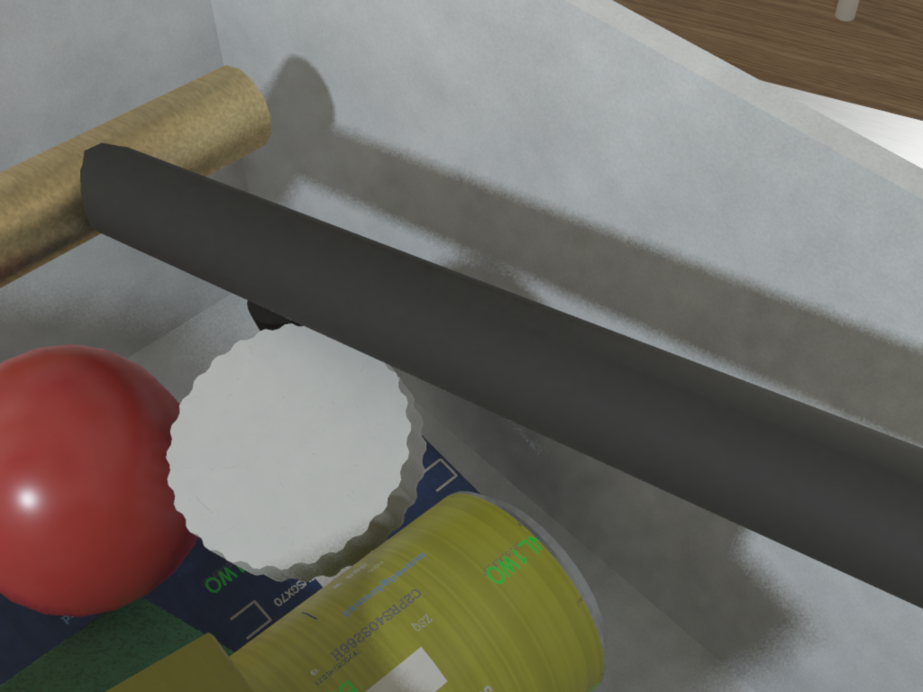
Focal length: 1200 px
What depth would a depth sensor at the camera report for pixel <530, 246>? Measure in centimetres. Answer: 35.6 centimetres from the camera.
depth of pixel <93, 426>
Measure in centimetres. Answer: 28.0 centimetres or so.
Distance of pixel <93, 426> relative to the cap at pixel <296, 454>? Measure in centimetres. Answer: Around 4.9 centimetres.
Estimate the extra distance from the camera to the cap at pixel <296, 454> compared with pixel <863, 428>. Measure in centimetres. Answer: That's about 7.1 centimetres.
